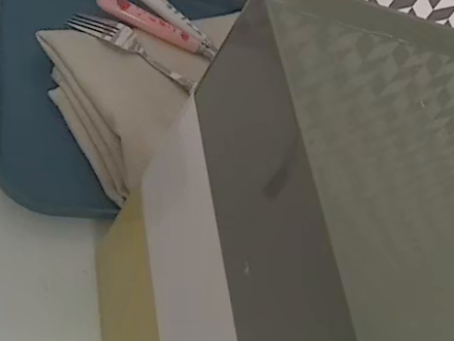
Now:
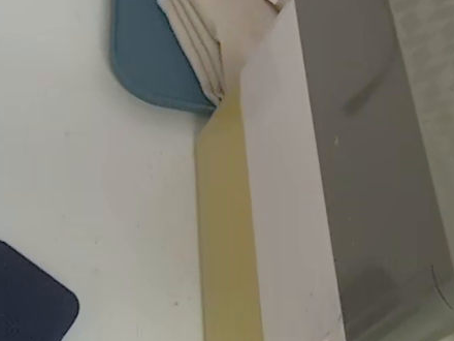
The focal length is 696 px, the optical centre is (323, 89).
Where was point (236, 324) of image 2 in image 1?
out of view
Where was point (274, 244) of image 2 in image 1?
out of view
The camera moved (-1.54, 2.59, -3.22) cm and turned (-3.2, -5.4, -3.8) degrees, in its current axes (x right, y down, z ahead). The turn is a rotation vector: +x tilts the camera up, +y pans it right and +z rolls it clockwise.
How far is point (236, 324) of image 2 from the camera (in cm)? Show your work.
In image 1: out of view, so can't triangulate
Estimated depth: about 36.0 cm
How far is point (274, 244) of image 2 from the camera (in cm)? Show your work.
In image 1: out of view, so can't triangulate
Estimated depth: about 33.9 cm
